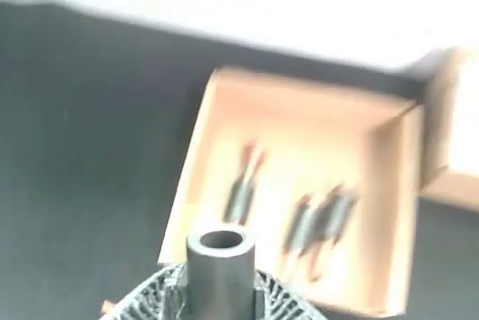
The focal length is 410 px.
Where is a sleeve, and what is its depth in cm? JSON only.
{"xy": [220, 310], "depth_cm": 11.7}
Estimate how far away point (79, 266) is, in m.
0.333
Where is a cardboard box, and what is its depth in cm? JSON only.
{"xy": [303, 89], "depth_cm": 30.9}
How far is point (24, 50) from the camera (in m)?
0.376
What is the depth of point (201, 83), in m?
0.361
